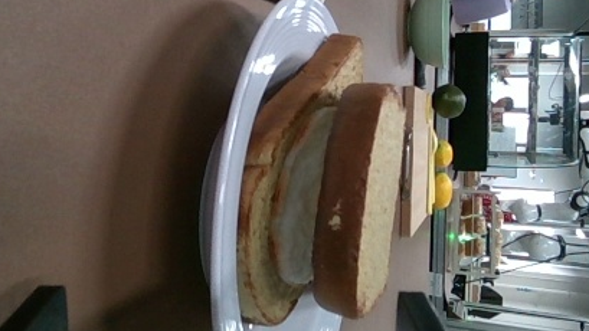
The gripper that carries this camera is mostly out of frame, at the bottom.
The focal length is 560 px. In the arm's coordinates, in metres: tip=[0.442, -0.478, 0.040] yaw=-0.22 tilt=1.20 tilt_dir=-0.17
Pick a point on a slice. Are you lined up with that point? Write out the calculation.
Slice: pixel (360, 180)
Where the gripper would land if lowered straight down: (99, 301)
Error right in the image ≈ 0.071 m
Error up in the image ≈ 0.032 m
Image right, in the arm's axes = (cos(yaw), sin(yaw)) = (cos(-0.22), sin(-0.22)) = (0.976, -0.218)
Image up, in the arm's axes = (-sin(yaw), cos(yaw)) = (0.218, 0.976)
Move = error right · image right + error up · image up = 0.071 · (0.976, -0.218) + 0.032 · (0.218, 0.976) = (0.076, 0.016) m
New position = tip + move = (0.442, -0.478) + (0.076, 0.016) = (0.518, -0.462) m
Length of the move = √(0.076² + 0.016²) = 0.078 m
Lined up (within 0.02 m)? 0.078 ≥ 0.02, so no
